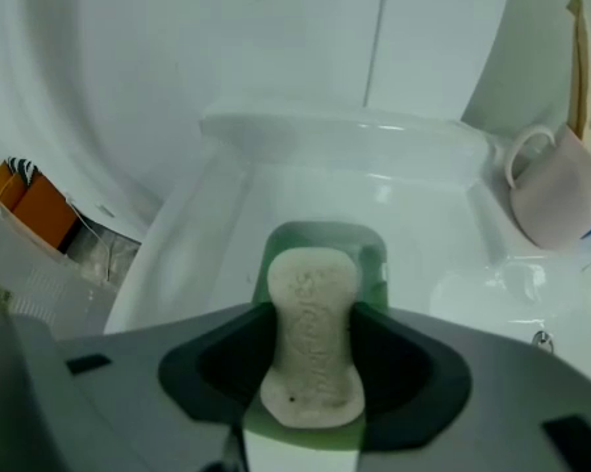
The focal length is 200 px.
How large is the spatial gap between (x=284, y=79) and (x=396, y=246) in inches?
7.22

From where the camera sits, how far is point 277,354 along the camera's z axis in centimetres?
10.7

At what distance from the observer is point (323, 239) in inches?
5.02

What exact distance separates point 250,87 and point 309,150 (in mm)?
101

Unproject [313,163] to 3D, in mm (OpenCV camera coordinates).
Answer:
(16, -64, 167)

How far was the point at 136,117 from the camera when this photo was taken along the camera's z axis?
24.2 centimetres

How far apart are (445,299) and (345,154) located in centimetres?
14.4

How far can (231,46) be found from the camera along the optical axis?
0.137 m

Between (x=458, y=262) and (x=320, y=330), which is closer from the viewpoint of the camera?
(x=320, y=330)

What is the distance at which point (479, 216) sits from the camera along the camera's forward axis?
143 millimetres

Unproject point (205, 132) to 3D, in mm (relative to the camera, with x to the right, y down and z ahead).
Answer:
(-93, -103, 177)

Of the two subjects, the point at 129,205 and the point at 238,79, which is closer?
the point at 238,79

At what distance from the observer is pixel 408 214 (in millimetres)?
144

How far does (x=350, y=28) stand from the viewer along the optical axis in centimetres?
10.4

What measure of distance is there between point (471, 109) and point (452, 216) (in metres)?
0.125

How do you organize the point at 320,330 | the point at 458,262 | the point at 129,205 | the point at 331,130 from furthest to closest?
the point at 129,205 > the point at 331,130 > the point at 458,262 > the point at 320,330

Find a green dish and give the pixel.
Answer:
(373, 268)

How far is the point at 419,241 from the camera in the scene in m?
0.137
